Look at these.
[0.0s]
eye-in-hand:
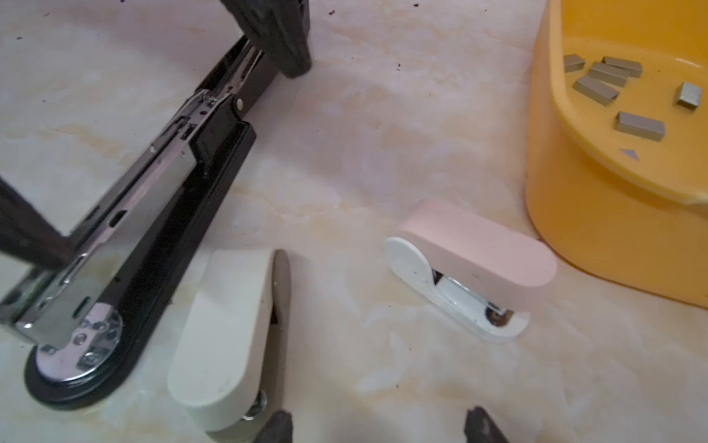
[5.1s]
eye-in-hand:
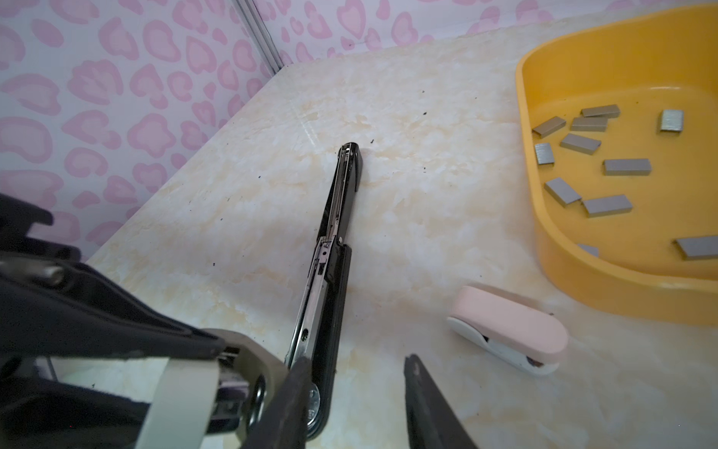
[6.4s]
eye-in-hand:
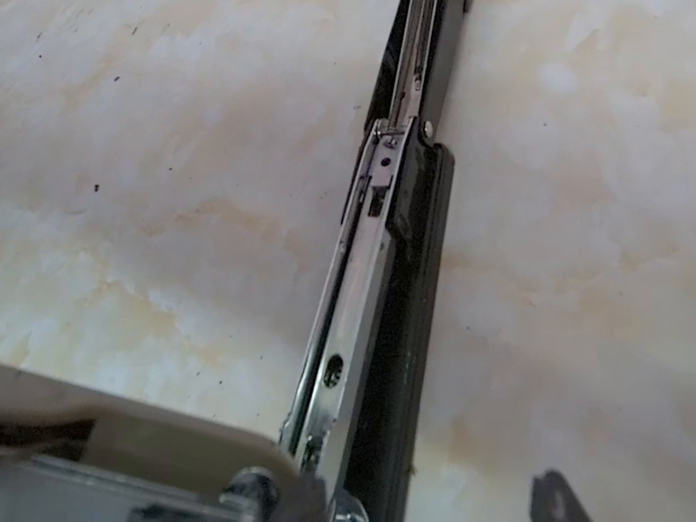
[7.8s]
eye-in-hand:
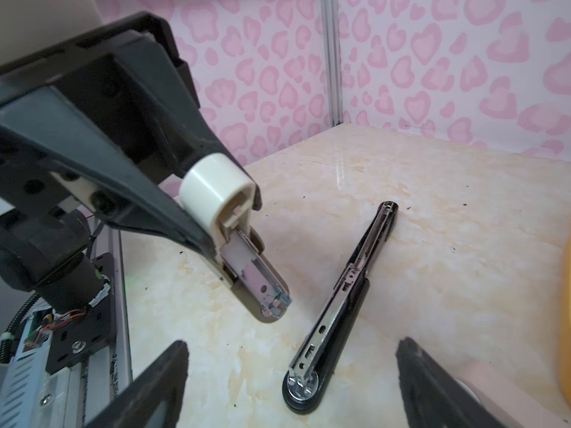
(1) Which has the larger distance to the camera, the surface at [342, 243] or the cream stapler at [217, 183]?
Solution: the surface at [342, 243]
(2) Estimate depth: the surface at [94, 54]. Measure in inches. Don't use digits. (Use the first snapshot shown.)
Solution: eleven inches
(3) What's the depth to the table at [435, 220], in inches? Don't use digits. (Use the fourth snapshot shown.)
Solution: fourteen inches
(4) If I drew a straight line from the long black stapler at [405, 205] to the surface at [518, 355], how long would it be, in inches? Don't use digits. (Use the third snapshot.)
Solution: two inches
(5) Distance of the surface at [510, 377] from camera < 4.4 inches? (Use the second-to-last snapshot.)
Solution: no
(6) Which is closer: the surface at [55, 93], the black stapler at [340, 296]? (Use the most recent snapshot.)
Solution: the surface at [55, 93]
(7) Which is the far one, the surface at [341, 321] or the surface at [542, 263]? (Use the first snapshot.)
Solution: the surface at [341, 321]
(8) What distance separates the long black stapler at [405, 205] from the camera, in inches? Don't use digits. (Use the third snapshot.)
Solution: eight inches
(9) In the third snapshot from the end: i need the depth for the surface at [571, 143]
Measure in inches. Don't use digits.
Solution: ten inches
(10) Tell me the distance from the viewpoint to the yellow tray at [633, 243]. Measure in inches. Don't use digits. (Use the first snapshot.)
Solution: five inches
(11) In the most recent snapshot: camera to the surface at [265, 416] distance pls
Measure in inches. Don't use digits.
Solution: eight inches
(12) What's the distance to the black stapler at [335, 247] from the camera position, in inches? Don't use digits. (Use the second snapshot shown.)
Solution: ten inches
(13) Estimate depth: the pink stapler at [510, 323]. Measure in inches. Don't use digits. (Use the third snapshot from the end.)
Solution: six inches
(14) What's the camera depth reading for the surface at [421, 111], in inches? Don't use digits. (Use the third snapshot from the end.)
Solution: fourteen inches
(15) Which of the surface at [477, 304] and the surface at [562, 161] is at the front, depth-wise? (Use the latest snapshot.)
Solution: the surface at [477, 304]
